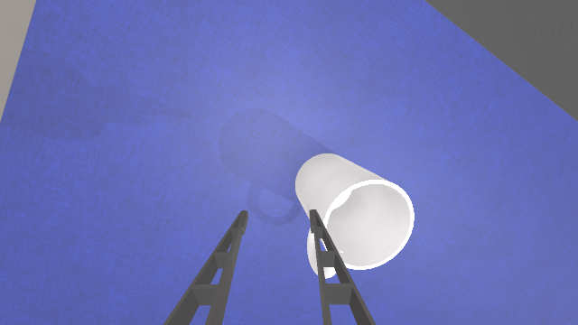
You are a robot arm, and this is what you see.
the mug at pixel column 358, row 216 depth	9 inches.
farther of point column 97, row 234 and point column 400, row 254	Point column 400, row 254.
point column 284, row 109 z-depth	10 inches.
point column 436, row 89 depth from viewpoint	10 inches.
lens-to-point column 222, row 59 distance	9 inches.
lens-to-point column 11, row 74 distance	15 inches.
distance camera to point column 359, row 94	10 inches.
